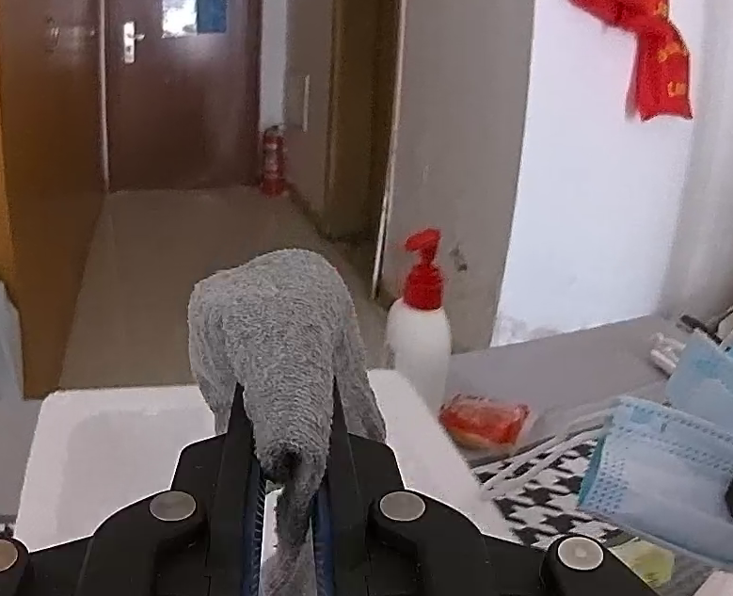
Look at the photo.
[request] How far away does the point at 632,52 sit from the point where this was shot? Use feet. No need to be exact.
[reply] 5
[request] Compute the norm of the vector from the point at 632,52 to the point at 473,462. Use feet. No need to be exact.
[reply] 5
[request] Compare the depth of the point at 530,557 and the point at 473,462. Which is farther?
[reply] point at 473,462
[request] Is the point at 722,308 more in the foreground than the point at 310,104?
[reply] Yes
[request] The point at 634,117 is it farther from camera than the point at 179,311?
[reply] No
